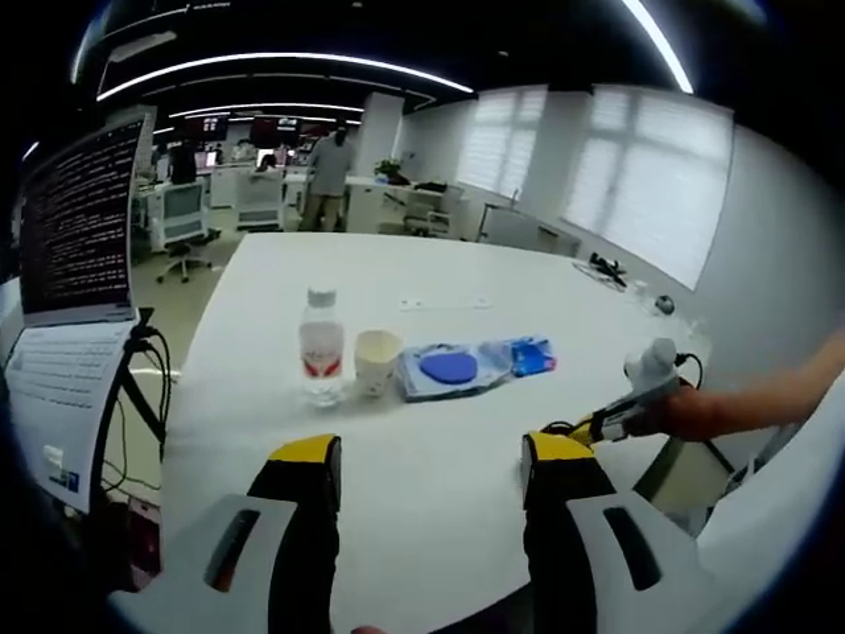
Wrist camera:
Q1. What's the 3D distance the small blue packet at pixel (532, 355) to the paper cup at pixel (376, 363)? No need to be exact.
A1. around 37 centimeters

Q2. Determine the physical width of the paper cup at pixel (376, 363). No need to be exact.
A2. around 6 centimeters

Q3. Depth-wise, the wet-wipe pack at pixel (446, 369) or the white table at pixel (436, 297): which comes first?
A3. the wet-wipe pack

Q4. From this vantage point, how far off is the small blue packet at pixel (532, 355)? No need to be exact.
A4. around 58 centimeters

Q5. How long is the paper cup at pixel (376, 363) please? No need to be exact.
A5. around 10 centimeters

